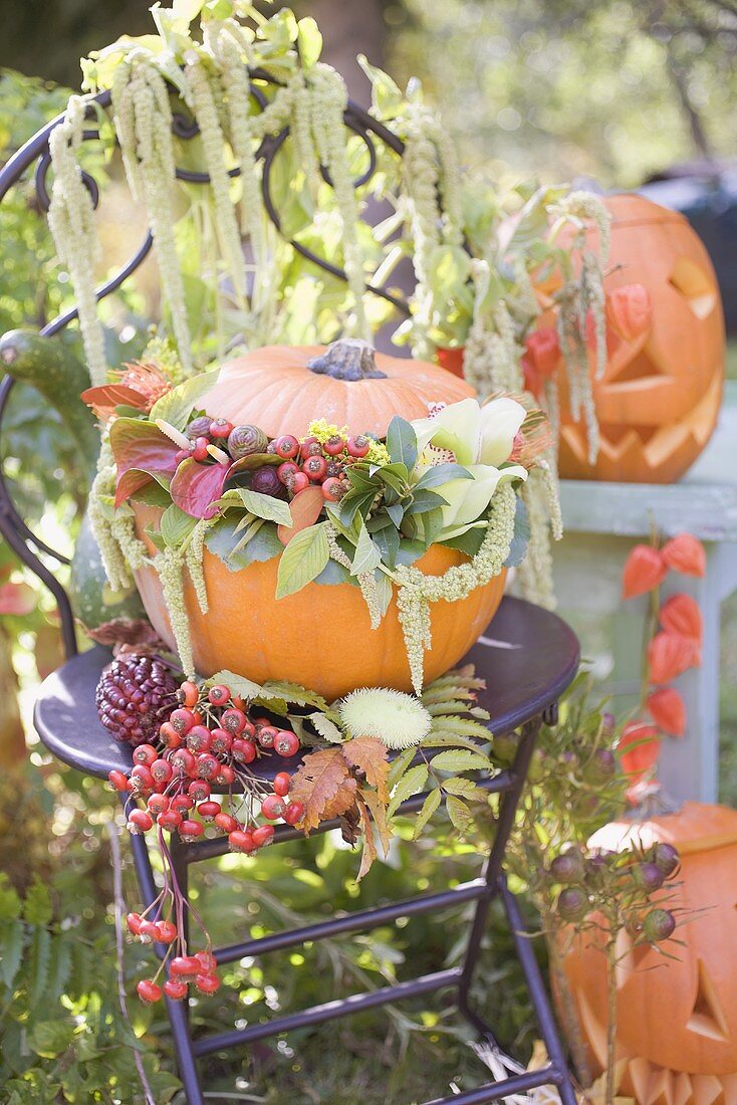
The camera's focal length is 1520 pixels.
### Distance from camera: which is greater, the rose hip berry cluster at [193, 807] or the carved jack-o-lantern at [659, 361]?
the carved jack-o-lantern

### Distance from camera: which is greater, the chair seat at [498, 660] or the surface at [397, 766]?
the chair seat at [498, 660]

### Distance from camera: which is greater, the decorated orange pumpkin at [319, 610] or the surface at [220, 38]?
the surface at [220, 38]

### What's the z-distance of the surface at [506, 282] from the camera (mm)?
approx. 1301 mm

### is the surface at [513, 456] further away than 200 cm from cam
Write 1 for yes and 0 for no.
0

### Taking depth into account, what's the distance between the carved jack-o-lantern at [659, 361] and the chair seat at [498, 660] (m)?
approx. 0.422 m

